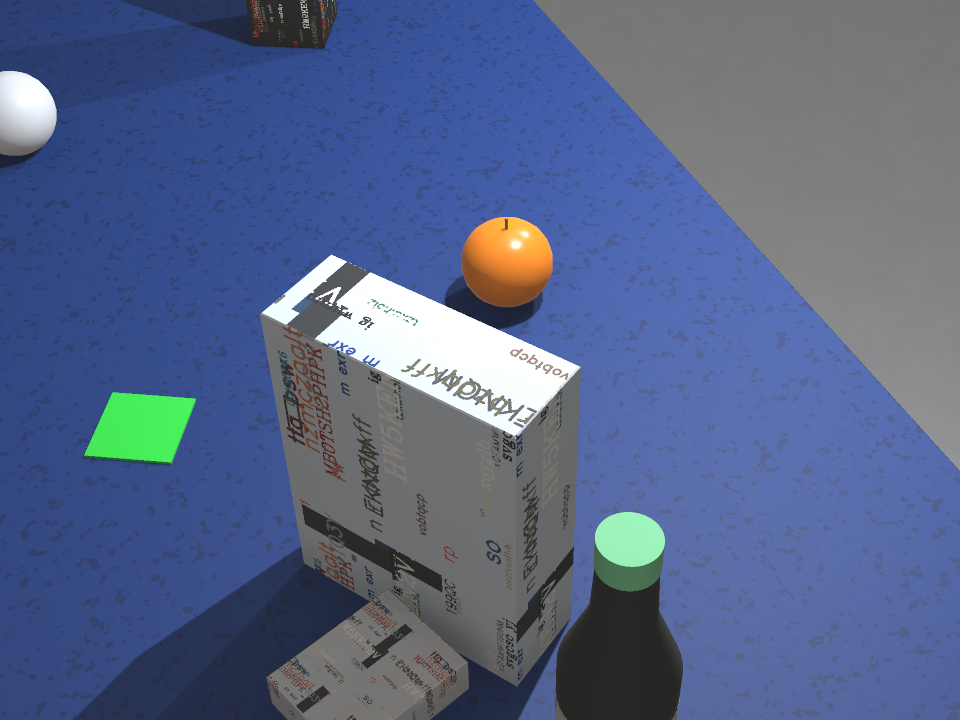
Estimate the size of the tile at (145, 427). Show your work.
True size: about 6.1 cm
Endpoints: (98, 424), (183, 431)
Size in the image = sqrt((183 - 98)^2 + (431 - 424)^2) = 85 px
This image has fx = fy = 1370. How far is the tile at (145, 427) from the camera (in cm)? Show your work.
Depth = focal length * true size / size in the image = 1370 * 6.1 / 85 = 98.3 cm
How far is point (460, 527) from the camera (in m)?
0.74
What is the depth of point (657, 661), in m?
0.63
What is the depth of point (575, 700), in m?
0.64
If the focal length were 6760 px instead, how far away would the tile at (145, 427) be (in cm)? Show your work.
Depth = focal length * true size / size in the image = 6760 * 6.1 / 85 = 485.1 cm
